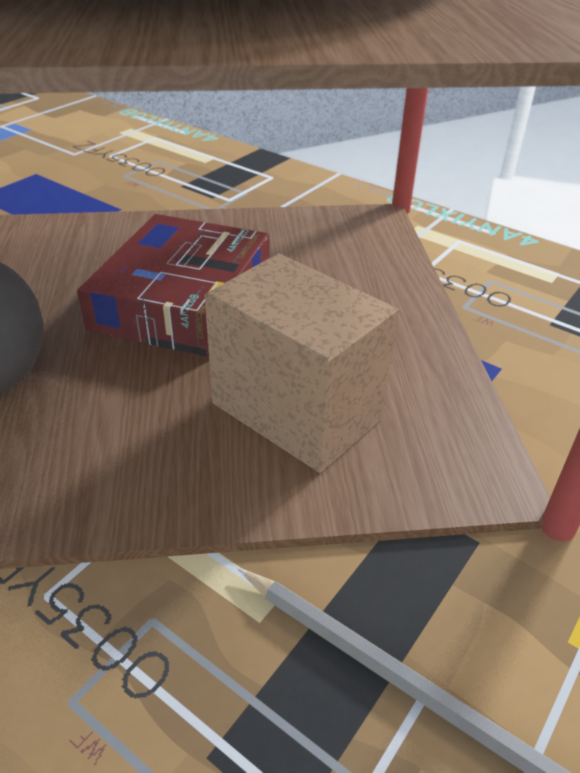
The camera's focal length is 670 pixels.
Determine whether the box at <300, 357> is positioned at a distance of less than 10 cm from the camera. Yes or no?
No

What's the camera depth reading for the spot at pixel <100, 75> in cm?
14.4 cm

Please estimate how far the spot at pixel <411, 248> lies from the box at <300, 357>. I need it in cm.
20.6 cm

From the camera, how far is the spot at pixel <390, 147> in cm?
276.0 cm

I'd like the distance from the camera to the spot at pixel <303, 631>. I need it in cm.
23.5 cm

Taking depth into account, what's the distance between the spot at pixel <277, 599> and the spot at pixel <303, 631> in cm?
1.4 cm

